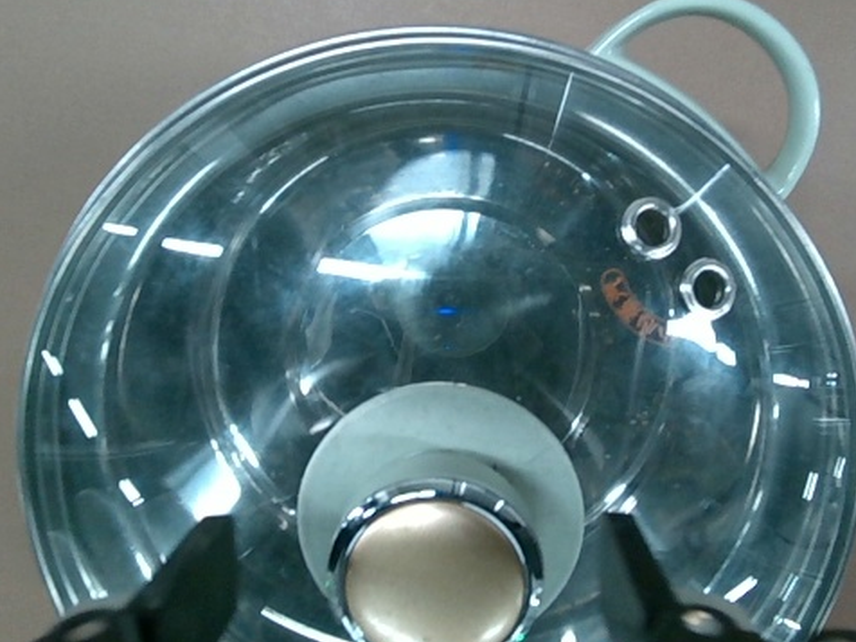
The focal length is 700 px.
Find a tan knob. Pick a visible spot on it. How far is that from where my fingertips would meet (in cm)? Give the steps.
Where the fingertips would meet: pixel (418, 535), depth ≈ 16.4 cm
Tan knob: pixel (434, 578), depth ≈ 14.2 cm
Forward = object depth - fingertip depth = 14.2 - 16.4 = -2.2 cm
Right of the fingertips ≈ 0.5 cm
Down from the fingertips ≈ 0.0 cm
Total distance = √(forward² + right² + down²) = √((-2.2)² + 0.5² + 0.0²) = 2.3 cm
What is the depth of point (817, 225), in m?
0.325
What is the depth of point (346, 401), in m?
0.220
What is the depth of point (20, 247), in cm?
32.4
